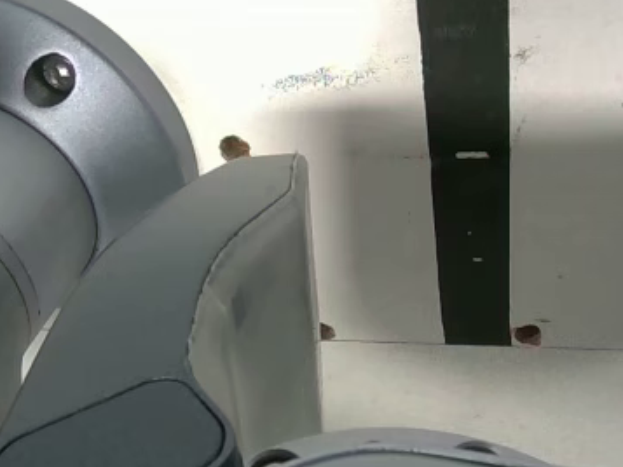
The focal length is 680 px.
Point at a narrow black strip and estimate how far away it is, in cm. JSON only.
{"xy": [461, 67], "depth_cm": 16.1}
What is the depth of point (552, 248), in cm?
18.6
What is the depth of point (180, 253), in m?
0.094
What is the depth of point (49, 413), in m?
0.074
